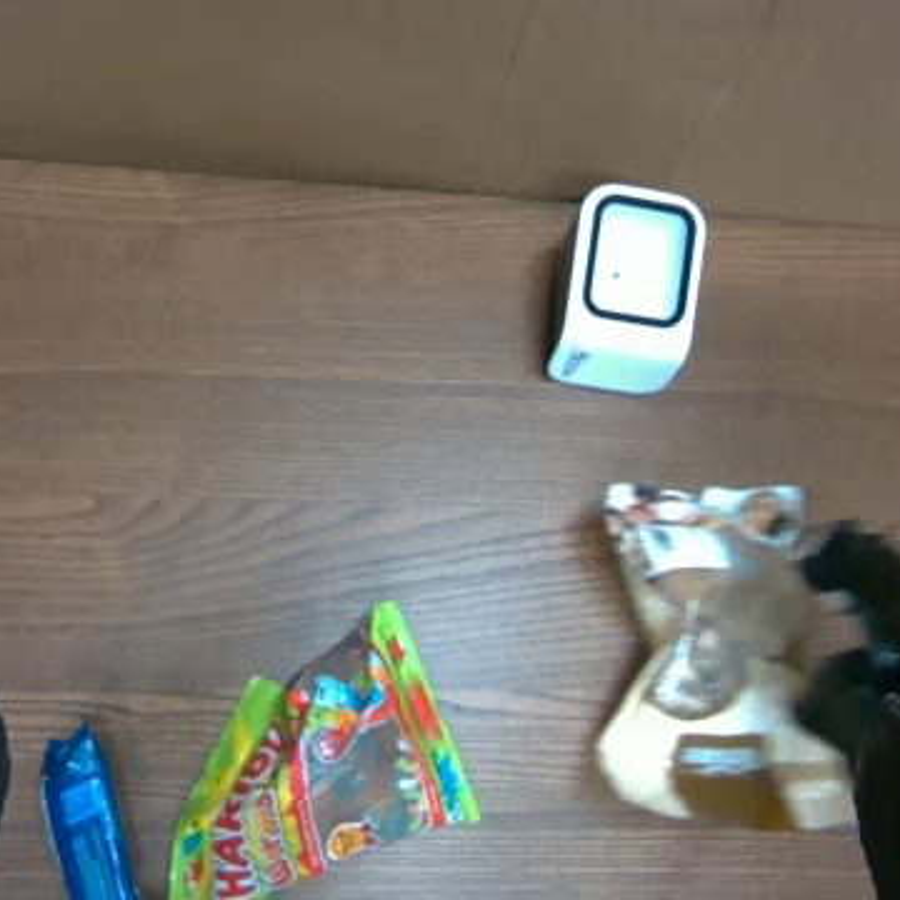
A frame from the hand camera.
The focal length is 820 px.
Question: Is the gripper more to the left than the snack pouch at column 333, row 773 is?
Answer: Nope.

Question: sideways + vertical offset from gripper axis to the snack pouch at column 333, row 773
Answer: Left by 5.1 centimeters, then down by 28.1 centimeters.

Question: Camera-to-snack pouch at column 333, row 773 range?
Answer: 44.4 centimeters.

